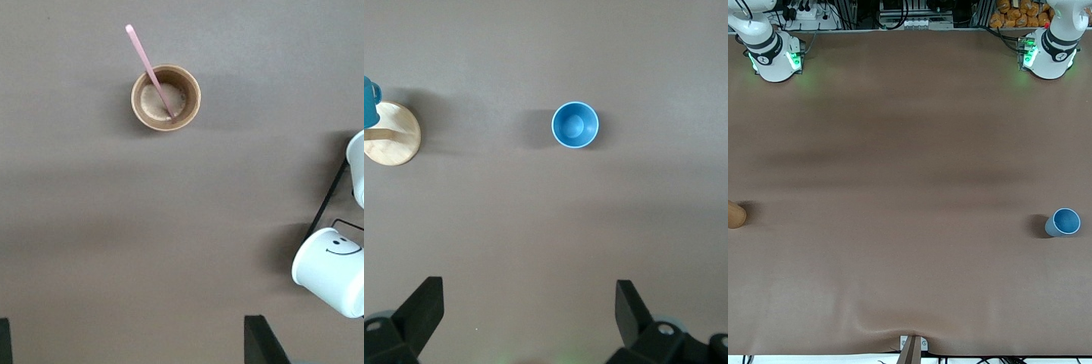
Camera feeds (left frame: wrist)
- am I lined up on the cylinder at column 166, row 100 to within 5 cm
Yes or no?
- No.
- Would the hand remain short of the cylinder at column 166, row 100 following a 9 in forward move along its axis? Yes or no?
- Yes.
